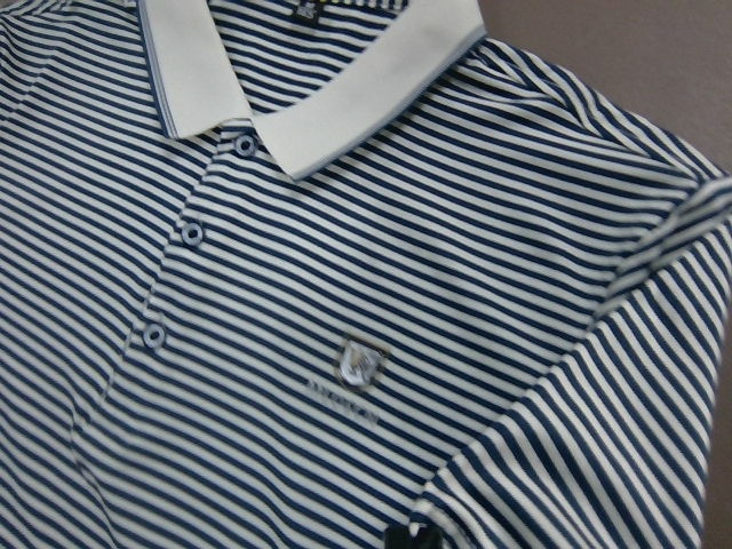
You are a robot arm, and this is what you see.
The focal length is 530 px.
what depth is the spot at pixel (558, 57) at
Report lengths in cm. Roughly 24.3 centimeters.
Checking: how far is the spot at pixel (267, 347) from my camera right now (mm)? 241 millimeters or so.
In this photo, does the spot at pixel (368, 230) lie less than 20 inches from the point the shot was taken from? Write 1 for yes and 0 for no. 1
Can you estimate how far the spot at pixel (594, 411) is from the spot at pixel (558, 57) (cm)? I get 15.8 centimeters.
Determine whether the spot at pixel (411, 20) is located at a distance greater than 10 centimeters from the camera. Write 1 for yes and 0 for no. 1
